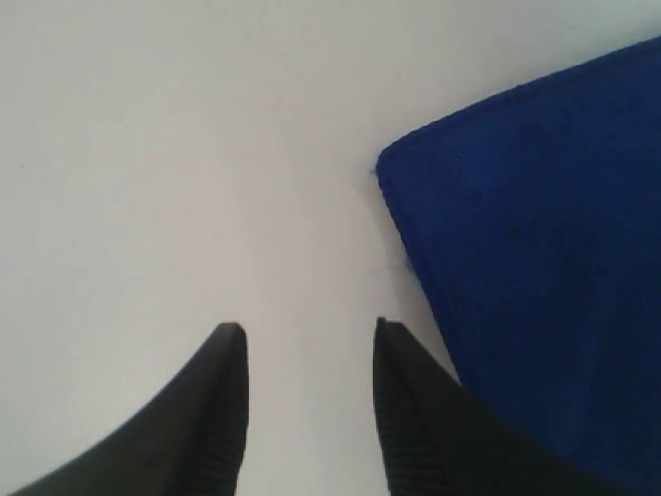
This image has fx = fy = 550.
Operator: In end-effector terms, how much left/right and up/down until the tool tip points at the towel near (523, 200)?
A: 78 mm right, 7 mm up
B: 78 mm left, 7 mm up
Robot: A
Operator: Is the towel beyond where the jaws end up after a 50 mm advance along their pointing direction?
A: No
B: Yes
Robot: B
